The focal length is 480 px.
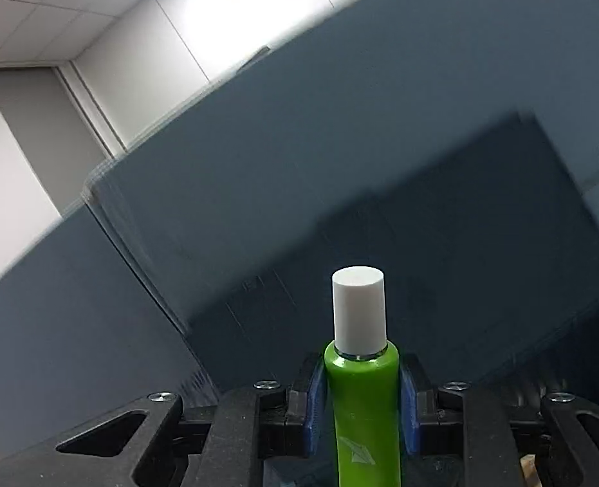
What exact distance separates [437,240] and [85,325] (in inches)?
8.20

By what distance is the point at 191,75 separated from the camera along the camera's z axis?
3.73 metres

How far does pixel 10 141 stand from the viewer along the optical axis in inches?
111.26

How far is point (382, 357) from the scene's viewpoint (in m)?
0.12

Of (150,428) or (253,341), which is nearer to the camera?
(150,428)

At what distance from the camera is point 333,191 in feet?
0.72

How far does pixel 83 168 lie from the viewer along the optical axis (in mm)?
3512

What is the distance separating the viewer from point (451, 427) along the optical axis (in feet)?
0.29

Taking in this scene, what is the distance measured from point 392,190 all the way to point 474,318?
71 millimetres

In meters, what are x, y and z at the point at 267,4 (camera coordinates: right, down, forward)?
(-0.292, -1.883, 3.476)

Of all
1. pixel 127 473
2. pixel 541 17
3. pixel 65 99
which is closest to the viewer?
pixel 127 473

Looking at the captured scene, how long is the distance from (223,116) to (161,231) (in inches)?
2.48

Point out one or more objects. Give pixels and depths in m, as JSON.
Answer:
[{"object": "green bottle", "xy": [367, 422], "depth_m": 0.114}]

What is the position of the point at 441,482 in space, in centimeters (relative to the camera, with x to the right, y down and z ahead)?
(6.9, 12.2, 21.5)

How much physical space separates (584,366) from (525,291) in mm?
55

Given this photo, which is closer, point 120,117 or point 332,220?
point 332,220

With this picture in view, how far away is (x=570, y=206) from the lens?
202 millimetres

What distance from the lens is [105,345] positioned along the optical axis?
0.898ft
